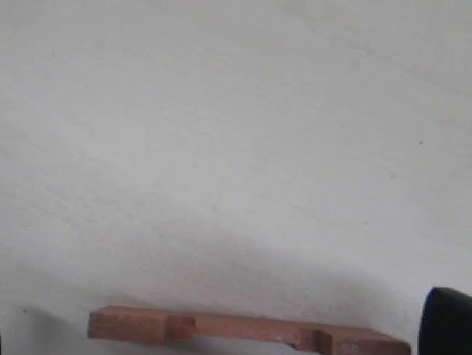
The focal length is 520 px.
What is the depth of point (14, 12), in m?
0.17
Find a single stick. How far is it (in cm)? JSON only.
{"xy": [249, 333], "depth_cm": 13.4}
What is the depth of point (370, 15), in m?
0.17
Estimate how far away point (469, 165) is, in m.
0.16
